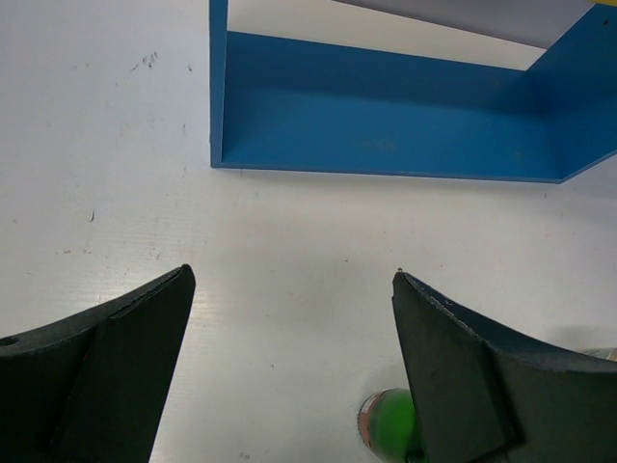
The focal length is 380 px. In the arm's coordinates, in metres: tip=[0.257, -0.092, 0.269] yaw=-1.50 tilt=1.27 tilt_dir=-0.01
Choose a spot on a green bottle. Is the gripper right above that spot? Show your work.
Green bottle: pixel (388, 429)
Spot straight below the gripper: (237, 342)
Offset right in the picture ~ 0.127 m
Offset up in the picture ~ -0.073 m
Picture right, in the arm's axes = (cos(yaw), sin(yaw)) = (cos(-1.50), sin(-1.50)) = (0.071, -0.997)
Picture up, in the arm's axes = (-sin(yaw), cos(yaw)) = (0.997, 0.071)
Move = offset right * picture right + offset up * picture up = 0.127 * (0.071, -0.997) + (-0.073) * (0.997, 0.071) = (-0.064, -0.132) m
Target = tip + move = (0.257, -0.092) + (-0.064, -0.132) = (0.193, -0.224) m
Length of the move = sqrt((-0.064)**2 + (-0.132)**2) = 0.147 m
Lined up (within 0.02 m)? 0.147 >= 0.02, so no
